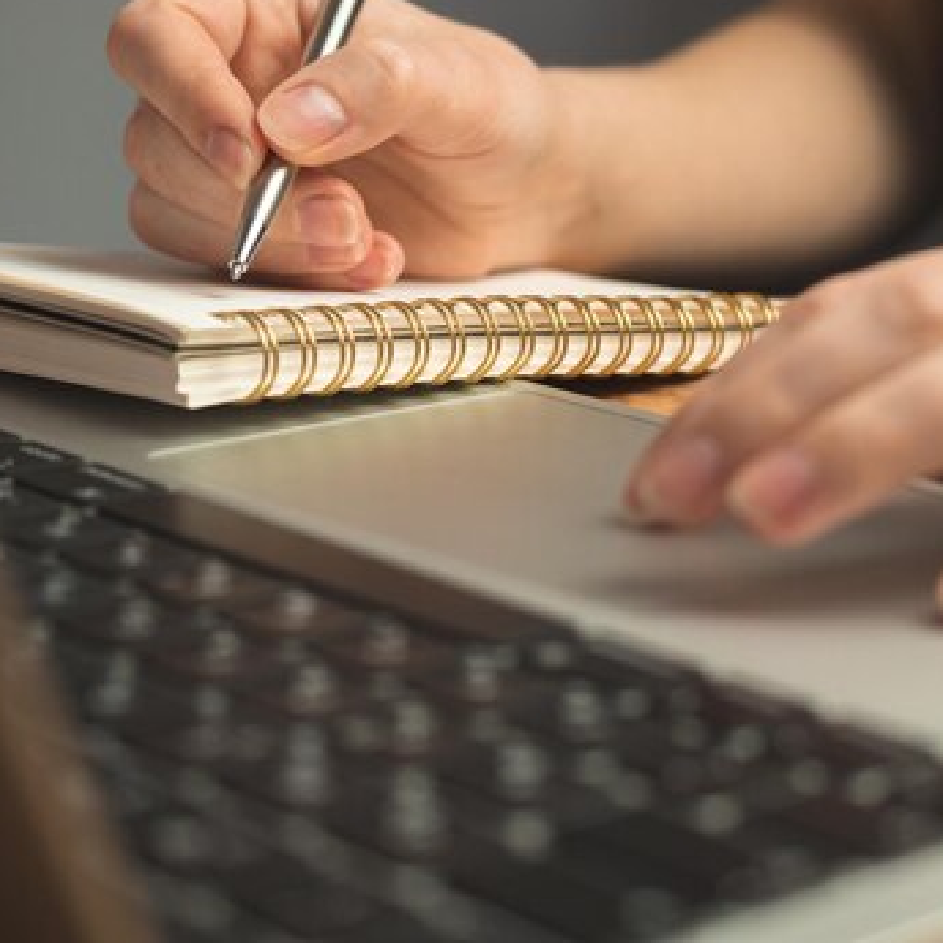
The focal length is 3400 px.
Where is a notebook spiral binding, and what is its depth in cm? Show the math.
Location: (504, 337)
Edge pixels: (220, 315), (772, 321)
Apparent size = sqrt((772 - 220)^2 + (321 - 315)^2) = 552 px
True size: about 12.4 cm
Depth = focal length * true size / apparent size = 3400 * 12.4 / 552 = 76.4 cm
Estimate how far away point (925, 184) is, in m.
1.122
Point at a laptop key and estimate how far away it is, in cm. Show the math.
Location: (209, 583)
Edge pixels: (143, 580), (280, 589)
Apparent size = sqrt((280 - 143)^2 + (589 - 580)^2) = 137 px
True size: about 2.3 cm
Depth = focal length * true size / apparent size = 3400 * 2.3 / 137 = 57.1 cm
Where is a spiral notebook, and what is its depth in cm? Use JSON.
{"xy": [280, 326], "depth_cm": 71.8}
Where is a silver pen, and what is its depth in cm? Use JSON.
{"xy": [329, 28], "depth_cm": 84.8}
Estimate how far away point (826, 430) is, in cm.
58.8
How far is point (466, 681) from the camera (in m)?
0.536
